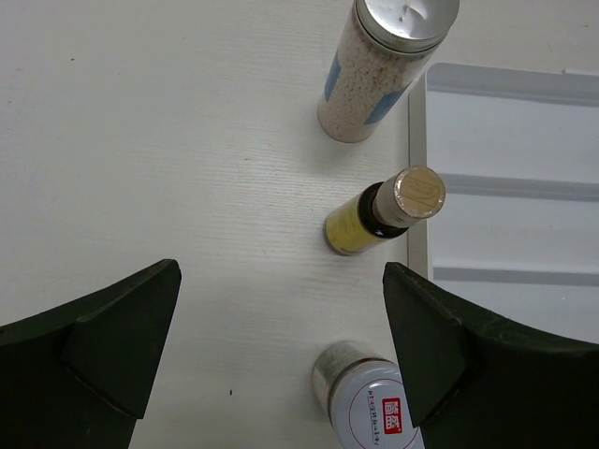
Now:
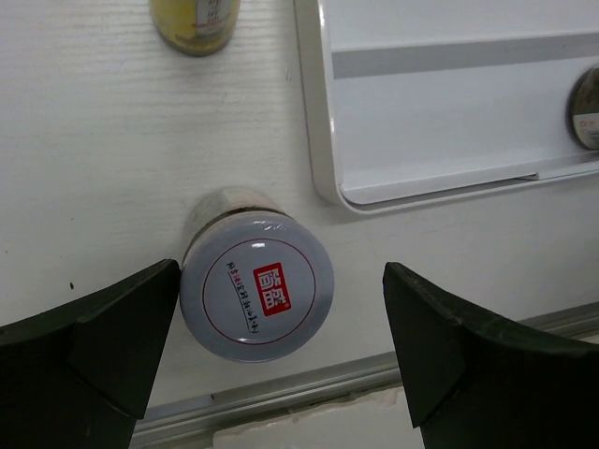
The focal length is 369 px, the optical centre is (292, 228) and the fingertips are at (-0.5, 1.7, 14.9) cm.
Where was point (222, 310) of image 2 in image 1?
[359, 423]
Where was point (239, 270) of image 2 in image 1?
[374, 396]
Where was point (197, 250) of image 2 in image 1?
[346, 382]
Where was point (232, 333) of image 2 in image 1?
[363, 442]
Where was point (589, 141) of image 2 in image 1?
out of view
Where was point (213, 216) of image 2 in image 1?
[352, 361]
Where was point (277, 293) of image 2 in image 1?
[394, 419]
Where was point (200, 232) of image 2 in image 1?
[345, 370]
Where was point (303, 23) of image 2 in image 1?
[413, 246]
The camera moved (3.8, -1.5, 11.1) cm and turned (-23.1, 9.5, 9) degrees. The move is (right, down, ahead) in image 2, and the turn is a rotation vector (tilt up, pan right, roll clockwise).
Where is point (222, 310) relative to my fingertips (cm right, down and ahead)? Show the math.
Same point in image 1: (359, 423)
Lens distortion: small
Without the rotation = (359, 423) rotated by (23.1, -9.5, -9) degrees = (308, 251)
Shift in x = 308 − 222 = 86 px
Pixels from centre = 308 − 292 = 16 px
Depth = (focal length × move right − pixels from centre × move ahead) ÷ shift = (369 × 3.8 − 16 × 11.1) ÷ 86 = (1402.2 − 177.6) ÷ 86 = 1224.6 ÷ 86 = 14.2 cm
Right of the camera = (x − centre x) × depth ÷ focal length = (222 − 292) × 14.2 ÷ 369 = -2.7 cm
Down from the camera = (y − centre y) × depth ÷ focal length = (310 − 228) × 14.2 ÷ 369 = 3.2 cm
Offset = (right, down, depth) − fingertips = (-2.7, 3.2, 14.2) − (-0.5, 1.7, 14.9) = (-2.2, 1.5, -0.7) cm
Between the fingers? maybe
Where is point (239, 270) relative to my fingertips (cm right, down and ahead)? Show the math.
Same point in image 1: (374, 396)
Lens distortion: small
Without the rotation = (374, 396) rotated by (23.1, -9.5, -9) degrees = (318, 227)
Shift in x = 318 − 239 = 79 px
Pixels from centre = 318 − 292 = 26 px
Depth = (focal length × move right − pixels from centre × move ahead) ÷ shift = (369 × 3.8 − 26 × 11.1) ÷ 79 = (1402.2 − 288.6) ÷ 79 = 1113.6 ÷ 79 = 14.1 cm
Right of the camera = (x − centre x) × depth ÷ focal length = (239 − 292) × 14.1 ÷ 369 = -2.0 cm
Down from the camera = (y − centre y) × depth ÷ focal length = (270 − 228) × 14.1 ÷ 369 = 1.6 cm
Offset = (right, down, depth) − fingertips = (-2.0, 1.6, 14.1) − (-0.5, 1.7, 14.9) = (-1.5, -0.1, -0.8) cm
Between the fingers? yes
